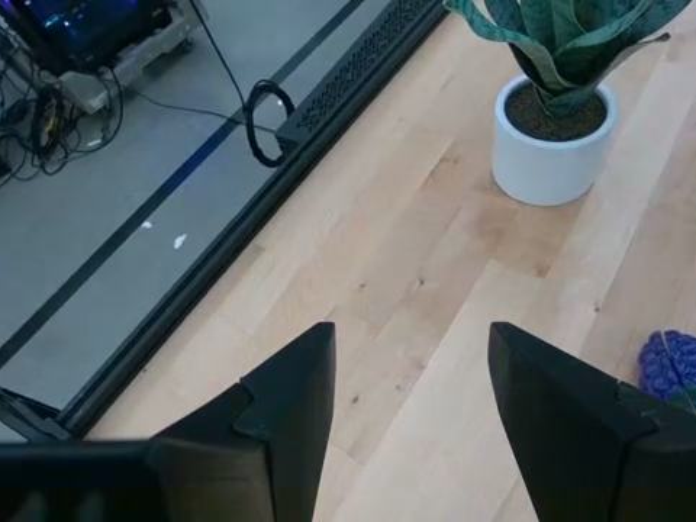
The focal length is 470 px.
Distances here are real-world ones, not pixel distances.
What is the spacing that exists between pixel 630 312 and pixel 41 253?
6.821ft

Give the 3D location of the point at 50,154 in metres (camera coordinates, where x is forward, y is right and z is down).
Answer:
(2.195, -1.350, -0.484)

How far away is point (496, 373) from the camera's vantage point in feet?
0.324

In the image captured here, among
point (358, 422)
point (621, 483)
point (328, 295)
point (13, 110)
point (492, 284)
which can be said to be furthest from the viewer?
point (13, 110)

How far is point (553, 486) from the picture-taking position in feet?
0.246

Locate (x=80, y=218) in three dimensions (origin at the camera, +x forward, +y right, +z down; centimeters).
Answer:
(192.9, -106.8, -17.1)

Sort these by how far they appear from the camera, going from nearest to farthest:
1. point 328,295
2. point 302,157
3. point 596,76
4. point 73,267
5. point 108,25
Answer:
point 596,76 < point 328,295 < point 302,157 < point 73,267 < point 108,25

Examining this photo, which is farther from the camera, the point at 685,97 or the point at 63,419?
the point at 685,97

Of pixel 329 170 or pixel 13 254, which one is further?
pixel 13 254

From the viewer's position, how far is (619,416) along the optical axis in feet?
0.199

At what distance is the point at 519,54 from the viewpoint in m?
0.314

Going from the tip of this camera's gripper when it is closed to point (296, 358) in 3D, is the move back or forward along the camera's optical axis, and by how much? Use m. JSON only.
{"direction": "back", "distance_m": 0.024}

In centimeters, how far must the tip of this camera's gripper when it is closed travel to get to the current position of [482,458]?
24.9

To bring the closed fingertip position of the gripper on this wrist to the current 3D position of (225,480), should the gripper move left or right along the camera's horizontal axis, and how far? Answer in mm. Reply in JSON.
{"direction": "left", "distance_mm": 28}

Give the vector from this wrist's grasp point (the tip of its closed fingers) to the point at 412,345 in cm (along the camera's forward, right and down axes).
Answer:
(26.1, 3.5, 4.7)

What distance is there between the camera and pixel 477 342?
0.359 meters

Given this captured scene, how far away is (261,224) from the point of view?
1.522ft

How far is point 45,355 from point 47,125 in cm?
121.8

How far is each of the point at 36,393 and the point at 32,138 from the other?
4.282 feet

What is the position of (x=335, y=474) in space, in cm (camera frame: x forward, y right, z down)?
(33.2, -0.8, 15.2)

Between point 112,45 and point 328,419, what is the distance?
2.536m

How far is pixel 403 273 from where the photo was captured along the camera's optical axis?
406 mm

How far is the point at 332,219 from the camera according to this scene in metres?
0.454

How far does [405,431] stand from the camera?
33.7 centimetres

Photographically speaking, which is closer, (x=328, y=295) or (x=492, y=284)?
(x=492, y=284)

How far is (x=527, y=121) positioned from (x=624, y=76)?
0.604ft

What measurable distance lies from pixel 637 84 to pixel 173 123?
200.7 cm
